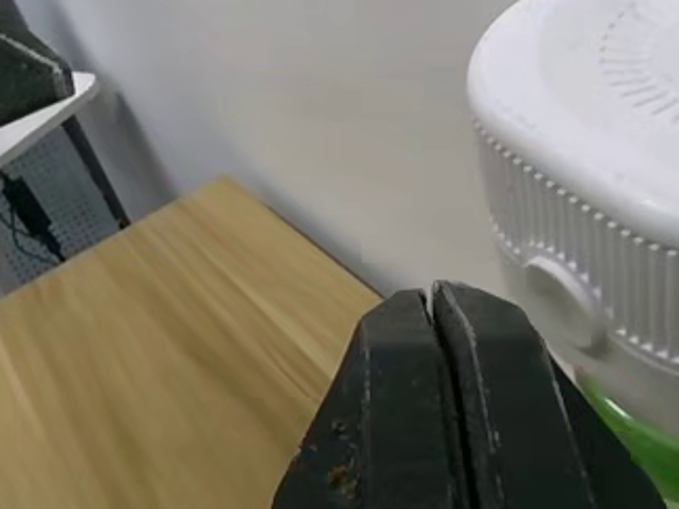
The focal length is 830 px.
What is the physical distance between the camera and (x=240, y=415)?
18.70 inches

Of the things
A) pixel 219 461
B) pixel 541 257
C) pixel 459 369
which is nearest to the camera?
pixel 459 369

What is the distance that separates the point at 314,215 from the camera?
56.1 centimetres

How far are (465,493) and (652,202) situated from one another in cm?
3.8

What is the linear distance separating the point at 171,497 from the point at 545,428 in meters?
0.408

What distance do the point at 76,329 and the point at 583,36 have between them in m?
0.540

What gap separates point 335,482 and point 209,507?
388 millimetres

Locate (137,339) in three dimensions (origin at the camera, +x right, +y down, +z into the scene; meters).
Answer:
(-0.136, 0.058, 0.560)

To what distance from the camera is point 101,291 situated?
2.017ft

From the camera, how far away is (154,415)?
49.8cm

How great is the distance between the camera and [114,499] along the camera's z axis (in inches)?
17.96

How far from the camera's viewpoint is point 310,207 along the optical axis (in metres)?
0.553

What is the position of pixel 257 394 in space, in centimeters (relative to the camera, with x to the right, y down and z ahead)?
(-4.8, 8.2, 48.3)

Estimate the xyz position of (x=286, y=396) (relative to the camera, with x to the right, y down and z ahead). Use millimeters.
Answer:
(-30, 82, 474)

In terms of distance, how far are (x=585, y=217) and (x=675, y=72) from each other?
0.070 ft

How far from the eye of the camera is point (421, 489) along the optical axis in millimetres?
63

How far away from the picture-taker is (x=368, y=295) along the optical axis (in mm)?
518

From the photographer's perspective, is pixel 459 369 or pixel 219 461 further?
pixel 219 461

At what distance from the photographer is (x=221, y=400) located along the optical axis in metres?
0.489

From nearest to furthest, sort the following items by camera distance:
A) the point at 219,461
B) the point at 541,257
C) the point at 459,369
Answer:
the point at 459,369 → the point at 541,257 → the point at 219,461

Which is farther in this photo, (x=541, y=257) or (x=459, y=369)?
(x=541, y=257)
